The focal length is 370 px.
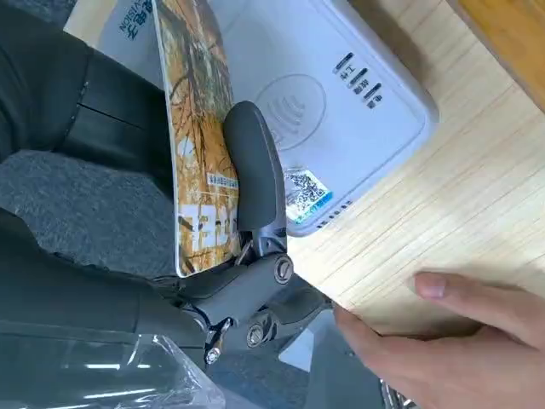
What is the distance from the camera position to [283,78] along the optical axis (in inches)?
5.58

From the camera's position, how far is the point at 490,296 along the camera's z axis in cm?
21.5

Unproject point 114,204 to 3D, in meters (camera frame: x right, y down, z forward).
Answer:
(-0.443, -0.001, 1.003)

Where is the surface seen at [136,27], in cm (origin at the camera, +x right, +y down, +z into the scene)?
(-5.1, -6.7, 13.5)

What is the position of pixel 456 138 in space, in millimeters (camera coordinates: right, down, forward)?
(90, -32, 187)

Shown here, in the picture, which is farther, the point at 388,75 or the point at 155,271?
the point at 155,271

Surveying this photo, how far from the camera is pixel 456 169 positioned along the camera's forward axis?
0.639ft

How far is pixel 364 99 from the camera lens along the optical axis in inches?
5.72

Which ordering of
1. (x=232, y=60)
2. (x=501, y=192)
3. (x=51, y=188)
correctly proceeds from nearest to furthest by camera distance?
(x=232, y=60) → (x=501, y=192) → (x=51, y=188)

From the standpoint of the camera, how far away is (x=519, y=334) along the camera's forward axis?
0.21 metres

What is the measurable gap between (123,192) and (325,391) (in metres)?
0.79

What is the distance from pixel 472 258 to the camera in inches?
8.69

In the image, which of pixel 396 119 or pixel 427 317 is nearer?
pixel 396 119

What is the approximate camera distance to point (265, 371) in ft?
4.50

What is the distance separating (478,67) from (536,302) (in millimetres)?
134

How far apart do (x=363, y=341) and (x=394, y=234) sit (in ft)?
0.26

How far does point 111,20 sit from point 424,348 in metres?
0.24

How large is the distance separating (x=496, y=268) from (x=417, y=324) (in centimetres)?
5.9

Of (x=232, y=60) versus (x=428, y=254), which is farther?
(x=428, y=254)

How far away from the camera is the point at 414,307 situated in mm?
240

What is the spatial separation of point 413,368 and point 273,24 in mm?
206

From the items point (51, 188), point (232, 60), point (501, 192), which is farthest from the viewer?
point (51, 188)

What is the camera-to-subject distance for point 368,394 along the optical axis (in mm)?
1089
